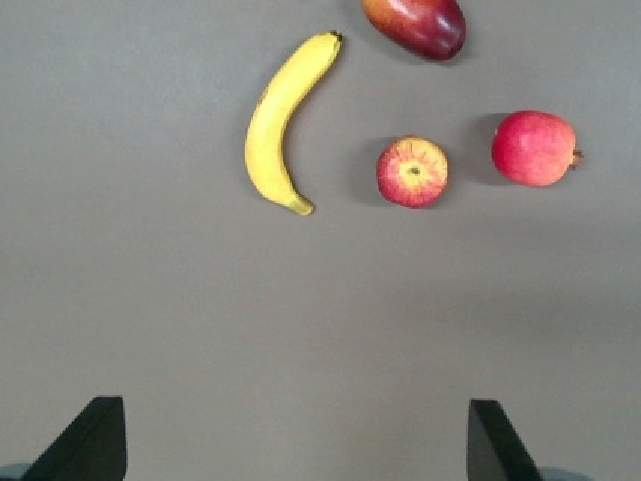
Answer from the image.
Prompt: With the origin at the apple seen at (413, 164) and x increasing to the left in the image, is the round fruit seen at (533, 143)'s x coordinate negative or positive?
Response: negative

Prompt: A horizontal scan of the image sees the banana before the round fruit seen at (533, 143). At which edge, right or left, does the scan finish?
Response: right

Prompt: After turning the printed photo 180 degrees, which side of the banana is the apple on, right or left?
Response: left

